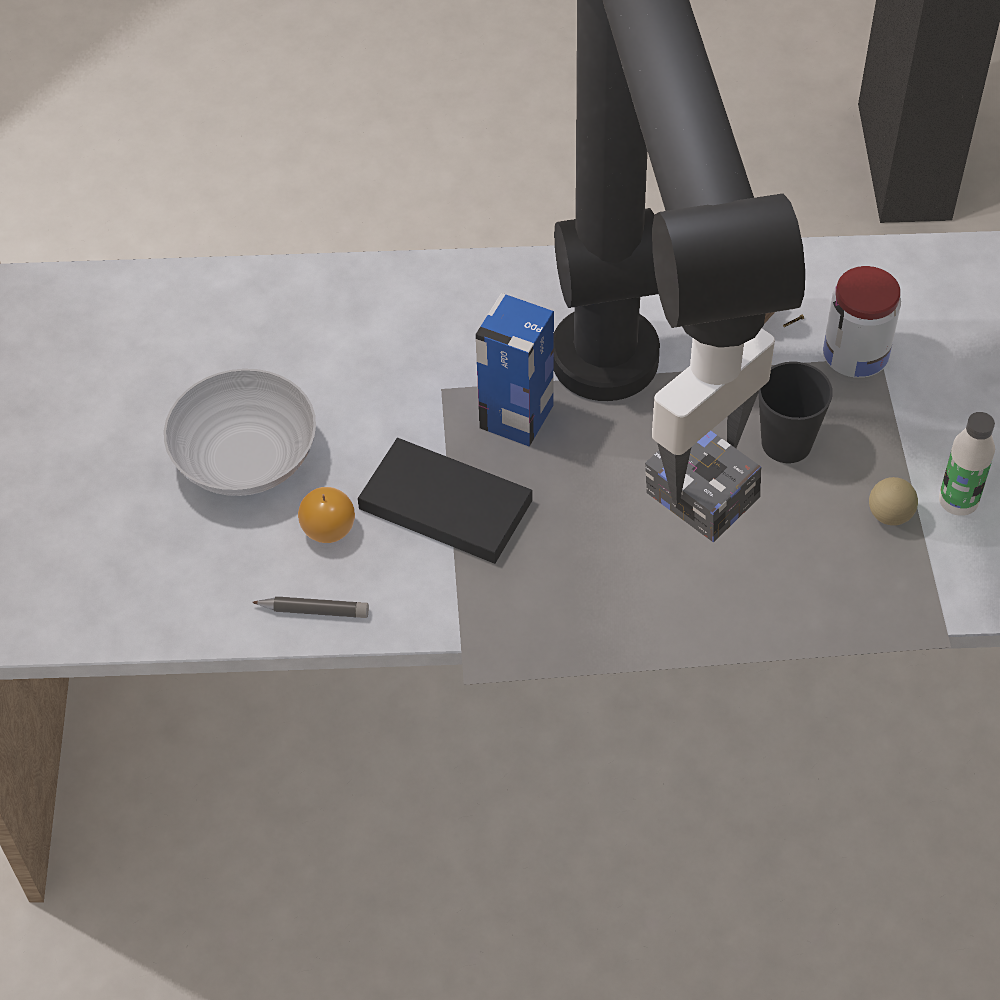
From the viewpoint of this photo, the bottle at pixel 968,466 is 2.29 meters away.
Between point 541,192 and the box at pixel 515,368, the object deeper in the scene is point 541,192.
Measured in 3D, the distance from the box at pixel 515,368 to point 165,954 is 0.99 meters.
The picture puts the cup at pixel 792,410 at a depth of 2.43 meters.
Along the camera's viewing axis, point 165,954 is 2.73 meters out.
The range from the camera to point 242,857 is 2.81 meters.
